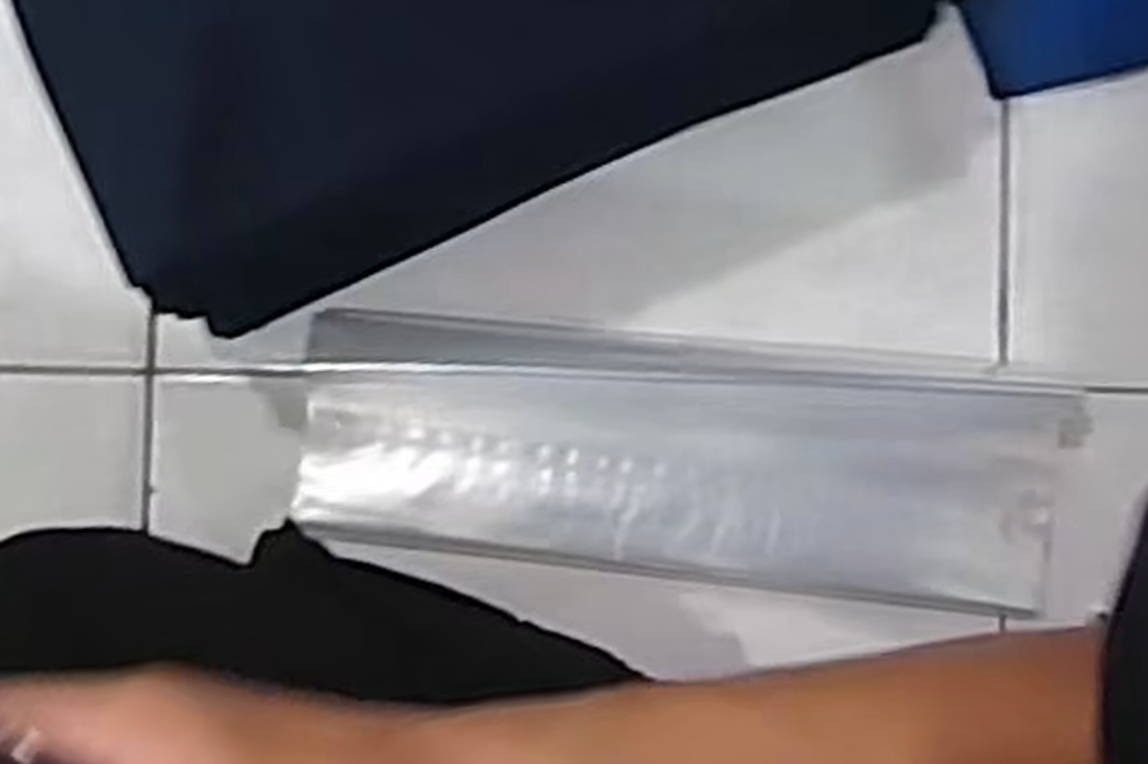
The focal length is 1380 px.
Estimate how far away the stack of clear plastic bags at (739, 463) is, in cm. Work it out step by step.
Endpoints: (302, 421), (1057, 504)
Physical size ≈ 35.7 cm
Size in pixels = √((1057 − 302)² + (504 − 421)²) = 760 px
Depth = focal length × physical size / size in pixels = 1380 × 35.7 / 760 = 64.8 cm
